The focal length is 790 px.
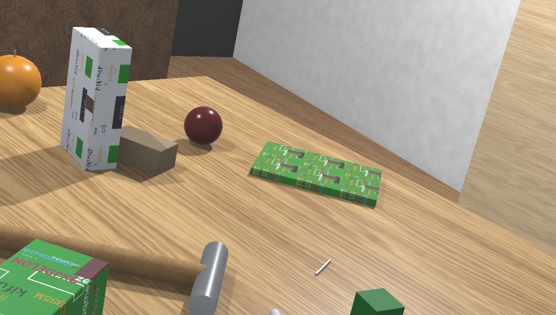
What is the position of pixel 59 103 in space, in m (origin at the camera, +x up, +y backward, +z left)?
(0.083, -1.202, 0.333)

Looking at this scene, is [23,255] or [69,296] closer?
[69,296]

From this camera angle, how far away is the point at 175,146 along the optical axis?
1046mm

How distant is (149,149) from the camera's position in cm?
101.8

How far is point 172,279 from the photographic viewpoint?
0.78m

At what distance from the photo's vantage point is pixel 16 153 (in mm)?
1003

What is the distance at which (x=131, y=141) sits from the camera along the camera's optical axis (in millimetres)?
1027

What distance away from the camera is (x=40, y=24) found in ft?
4.43

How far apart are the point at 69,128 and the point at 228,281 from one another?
0.35 m

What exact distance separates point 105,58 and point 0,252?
279 millimetres

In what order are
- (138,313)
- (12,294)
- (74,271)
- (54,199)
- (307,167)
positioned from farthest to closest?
(307,167)
(54,199)
(138,313)
(74,271)
(12,294)

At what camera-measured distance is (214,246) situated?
826mm

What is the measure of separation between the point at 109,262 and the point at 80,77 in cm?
30.5

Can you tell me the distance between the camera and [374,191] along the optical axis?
1100 mm

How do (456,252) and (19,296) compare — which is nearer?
(19,296)

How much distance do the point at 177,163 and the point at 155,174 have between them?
0.06 metres

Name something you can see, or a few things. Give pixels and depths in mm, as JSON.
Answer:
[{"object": "box", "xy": [146, 151], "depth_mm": 1021}, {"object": "book", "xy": [318, 173], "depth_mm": 1119}, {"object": "ball", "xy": [203, 125], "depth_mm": 1126}]

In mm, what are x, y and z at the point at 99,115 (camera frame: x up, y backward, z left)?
(52, -974, 221)
